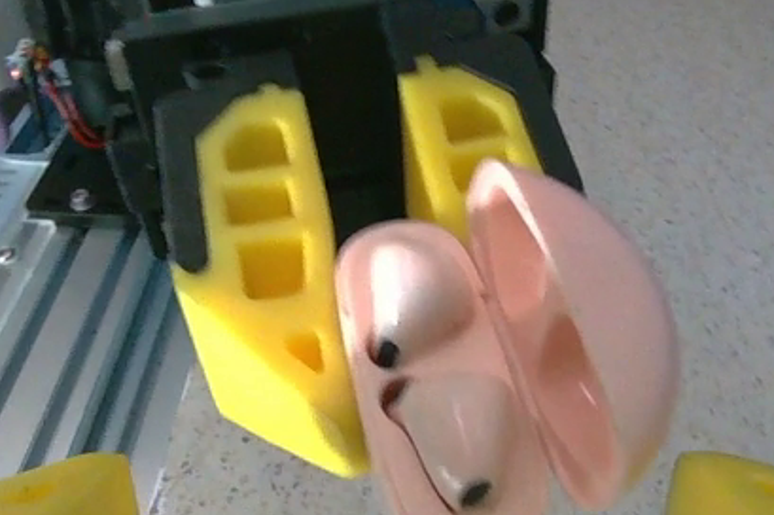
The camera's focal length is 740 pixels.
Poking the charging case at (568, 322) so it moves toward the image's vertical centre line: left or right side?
right

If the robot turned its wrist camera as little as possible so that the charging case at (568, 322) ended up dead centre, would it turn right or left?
right

